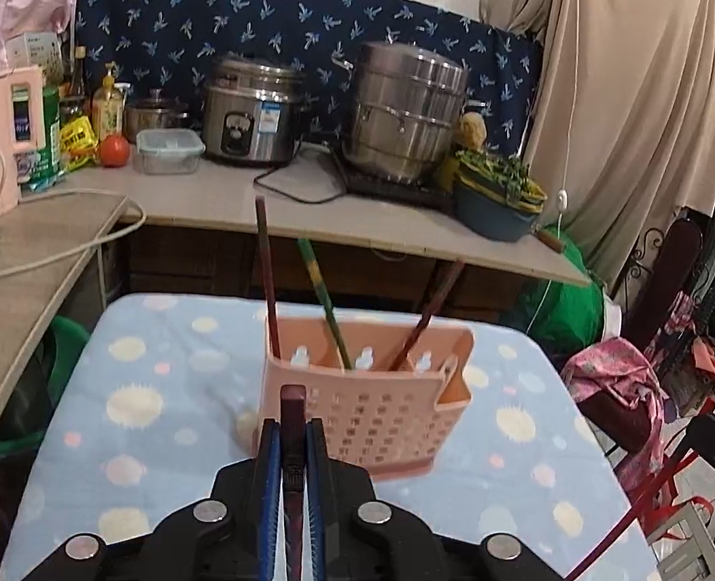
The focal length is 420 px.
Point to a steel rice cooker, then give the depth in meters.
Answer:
(251, 111), 0.873 meters

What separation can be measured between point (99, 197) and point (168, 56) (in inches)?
25.90

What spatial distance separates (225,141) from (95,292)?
0.455m

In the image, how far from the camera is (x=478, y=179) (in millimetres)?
910

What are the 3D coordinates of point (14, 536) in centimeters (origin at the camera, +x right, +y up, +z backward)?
(-27.9, -20.5, -21.4)

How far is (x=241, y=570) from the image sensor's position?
5.8 cm

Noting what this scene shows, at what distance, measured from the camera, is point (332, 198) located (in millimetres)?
903

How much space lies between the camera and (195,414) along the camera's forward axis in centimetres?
39.2

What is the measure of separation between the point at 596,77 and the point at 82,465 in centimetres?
153.4

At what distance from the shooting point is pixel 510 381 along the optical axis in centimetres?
56.7

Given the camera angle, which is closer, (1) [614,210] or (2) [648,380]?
(2) [648,380]

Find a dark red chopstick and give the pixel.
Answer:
(292, 533)

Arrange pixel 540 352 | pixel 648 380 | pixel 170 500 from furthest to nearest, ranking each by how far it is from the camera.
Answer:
pixel 648 380
pixel 540 352
pixel 170 500

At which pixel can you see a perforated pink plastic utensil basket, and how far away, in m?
(370, 418), 0.327 m

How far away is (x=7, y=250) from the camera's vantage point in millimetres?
428

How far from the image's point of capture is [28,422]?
48.9 cm

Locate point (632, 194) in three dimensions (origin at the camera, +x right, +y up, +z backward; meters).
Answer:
(0.998, 0.355, -1.238)

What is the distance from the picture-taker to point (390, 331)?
1.191ft

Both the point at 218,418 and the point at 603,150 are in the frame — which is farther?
the point at 603,150

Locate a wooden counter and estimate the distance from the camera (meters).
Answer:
[224,200], 0.772 meters

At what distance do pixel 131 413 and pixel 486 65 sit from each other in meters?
1.319
